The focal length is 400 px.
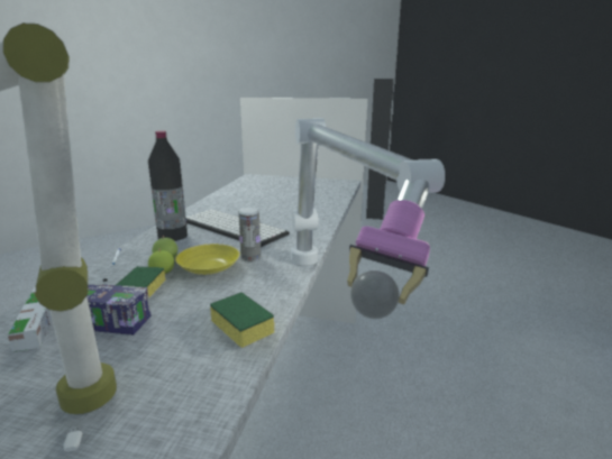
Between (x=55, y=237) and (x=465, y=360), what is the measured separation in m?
1.84

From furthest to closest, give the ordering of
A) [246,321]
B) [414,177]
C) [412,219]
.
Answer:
[246,321]
[414,177]
[412,219]

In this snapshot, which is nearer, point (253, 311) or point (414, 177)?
point (414, 177)

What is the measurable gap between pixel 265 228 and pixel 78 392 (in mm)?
738

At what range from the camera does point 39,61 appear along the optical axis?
42.5cm

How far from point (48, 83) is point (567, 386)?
81.47 inches

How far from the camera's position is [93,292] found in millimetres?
764

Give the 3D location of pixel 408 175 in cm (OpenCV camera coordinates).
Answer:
(16.1, -8.5, 63.9)

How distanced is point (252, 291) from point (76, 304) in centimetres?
42.4

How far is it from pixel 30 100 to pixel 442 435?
1.59 m

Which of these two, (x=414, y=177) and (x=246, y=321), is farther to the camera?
(x=246, y=321)

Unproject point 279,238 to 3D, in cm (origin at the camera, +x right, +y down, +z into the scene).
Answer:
(-7.9, 2.6, 119.0)

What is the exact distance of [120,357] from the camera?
68.6cm

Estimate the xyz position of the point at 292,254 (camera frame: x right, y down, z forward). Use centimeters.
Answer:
(-3.4, 6.3, 103.0)

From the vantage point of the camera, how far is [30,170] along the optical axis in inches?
18.46

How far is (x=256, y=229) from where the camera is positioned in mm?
1022

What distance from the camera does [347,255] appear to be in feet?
6.68

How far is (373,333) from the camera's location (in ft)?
6.81

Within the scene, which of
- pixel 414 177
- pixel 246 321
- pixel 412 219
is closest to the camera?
pixel 412 219

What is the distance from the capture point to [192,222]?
4.254 ft

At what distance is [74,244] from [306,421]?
1.29m

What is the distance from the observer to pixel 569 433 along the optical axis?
1506 mm
